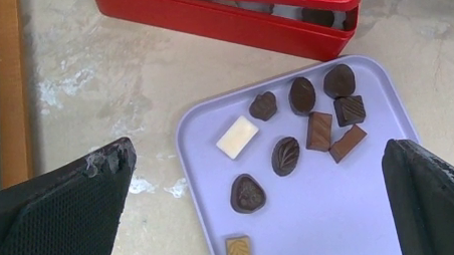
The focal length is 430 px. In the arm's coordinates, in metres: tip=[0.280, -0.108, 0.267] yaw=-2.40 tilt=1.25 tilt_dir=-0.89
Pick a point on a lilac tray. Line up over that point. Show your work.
Lilac tray: at (320, 232)
Spot straight below the gripper: (229, 219)
Error right in the picture ~ 0.081 m
Error up in the picture ~ -0.009 m
Picture right, in the arm's axes = (cos(yaw), sin(yaw)) = (cos(-2.40), sin(-2.40)) = (-0.737, -0.675)
Picture up, in the arm's axes = (-sin(yaw), cos(yaw)) = (0.675, -0.737)
Move = error right * picture right + error up * picture up = 0.081 * (-0.737, -0.675) + (-0.009) * (0.675, -0.737) = (-0.066, -0.048) m
Target = tip + move = (0.280, -0.108) + (-0.066, -0.048) = (0.214, -0.156) m
Length of the move = sqrt((-0.066)**2 + (-0.048)**2) = 0.082 m
Already lined up (within 0.02 m)? 0.082 >= 0.02, so no
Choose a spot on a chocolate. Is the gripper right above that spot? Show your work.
Chocolate: at (247, 192)
Spot straight below the gripper: (229, 219)
Error right in the picture ~ 0.014 m
Error up in the picture ~ 0.021 m
Picture right, in the arm's axes = (cos(yaw), sin(yaw)) = (cos(-2.40), sin(-2.40)) = (-0.737, -0.675)
Picture up, in the arm's axes = (-sin(yaw), cos(yaw)) = (0.675, -0.737)
Move = error right * picture right + error up * picture up = 0.014 * (-0.737, -0.675) + 0.021 * (0.675, -0.737) = (0.004, -0.025) m
Target = tip + move = (0.280, -0.108) + (0.004, -0.025) = (0.284, -0.133) m
Length of the move = sqrt(0.004**2 + (-0.025)**2) = 0.025 m
Lined up (within 0.02 m)? 0.025 >= 0.02, so no
